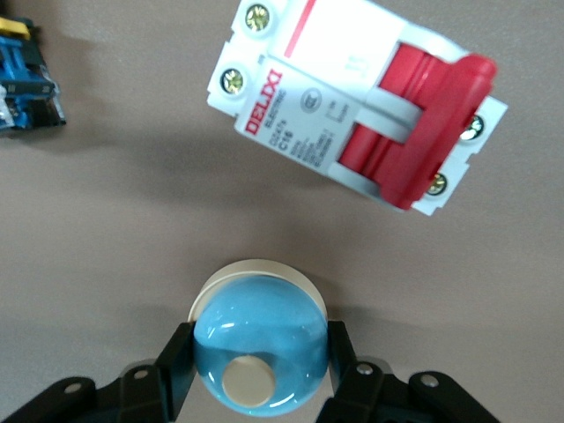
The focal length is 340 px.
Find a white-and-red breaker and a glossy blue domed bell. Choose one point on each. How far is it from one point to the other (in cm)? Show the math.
White-and-red breaker: at (357, 103), depth ≈ 7.2 cm
Glossy blue domed bell: at (260, 342), depth ≈ 12.6 cm
Offset across the image ≈ 7.5 cm
Depth offset = 12.6 − 7.2 = 5.4 cm
Distance = √(offset across the image² + depth offset²) = √(7.5² + 5.4²) = 9.2 cm
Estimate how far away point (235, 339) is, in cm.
12.7
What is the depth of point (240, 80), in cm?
9.6
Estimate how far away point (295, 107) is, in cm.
7.4
